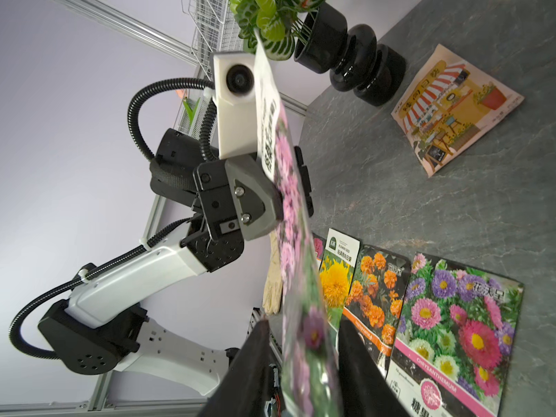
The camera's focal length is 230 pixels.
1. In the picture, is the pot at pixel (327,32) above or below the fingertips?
above
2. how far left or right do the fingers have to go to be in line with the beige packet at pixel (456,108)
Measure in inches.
7.7 in to the right
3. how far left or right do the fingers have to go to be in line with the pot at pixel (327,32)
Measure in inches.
1.5 in to the right
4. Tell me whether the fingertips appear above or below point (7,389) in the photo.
above
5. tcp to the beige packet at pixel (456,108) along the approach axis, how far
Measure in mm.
approximately 255 mm
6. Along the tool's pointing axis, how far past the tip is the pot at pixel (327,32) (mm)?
approximately 361 mm
